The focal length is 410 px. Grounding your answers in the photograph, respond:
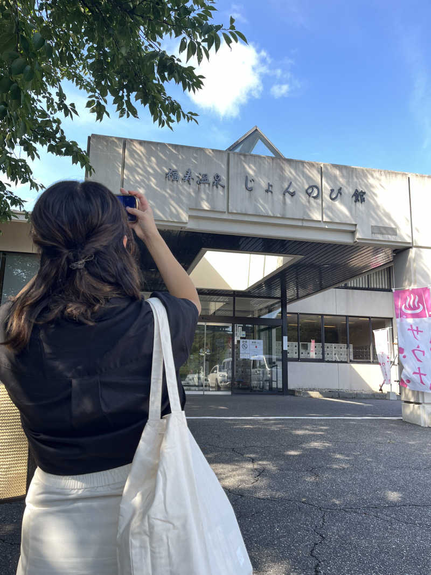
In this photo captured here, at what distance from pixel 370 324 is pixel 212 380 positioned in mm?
7433

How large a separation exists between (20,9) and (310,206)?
529 cm

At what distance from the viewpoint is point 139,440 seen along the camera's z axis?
39.6 inches

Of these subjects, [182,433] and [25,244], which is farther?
[25,244]

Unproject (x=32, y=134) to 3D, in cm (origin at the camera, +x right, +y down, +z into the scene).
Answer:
(-224, -187, 500)

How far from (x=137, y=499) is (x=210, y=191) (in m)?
6.85

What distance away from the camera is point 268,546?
8.57 feet

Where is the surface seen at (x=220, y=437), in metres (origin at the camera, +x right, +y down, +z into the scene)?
(0.07, 2.10, 5.74)

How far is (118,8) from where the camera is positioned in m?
3.78

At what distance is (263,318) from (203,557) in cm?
1292

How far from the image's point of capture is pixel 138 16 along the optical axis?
3824mm

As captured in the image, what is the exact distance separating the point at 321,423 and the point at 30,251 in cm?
795

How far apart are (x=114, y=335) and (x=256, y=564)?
6.96 feet

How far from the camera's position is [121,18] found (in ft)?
12.4

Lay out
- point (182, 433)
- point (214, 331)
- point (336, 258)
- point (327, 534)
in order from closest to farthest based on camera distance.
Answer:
point (182, 433) → point (327, 534) → point (336, 258) → point (214, 331)

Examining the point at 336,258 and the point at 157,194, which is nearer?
the point at 157,194

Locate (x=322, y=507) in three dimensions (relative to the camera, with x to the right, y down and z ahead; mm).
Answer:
(849, 1750, 3248)

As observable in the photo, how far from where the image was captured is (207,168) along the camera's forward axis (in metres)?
7.38

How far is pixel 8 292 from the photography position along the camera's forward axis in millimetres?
10250

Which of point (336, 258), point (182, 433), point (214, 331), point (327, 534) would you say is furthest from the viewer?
point (214, 331)

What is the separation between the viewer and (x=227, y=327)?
44.8 feet

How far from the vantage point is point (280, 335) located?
1373 cm

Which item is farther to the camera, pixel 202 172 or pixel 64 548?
pixel 202 172
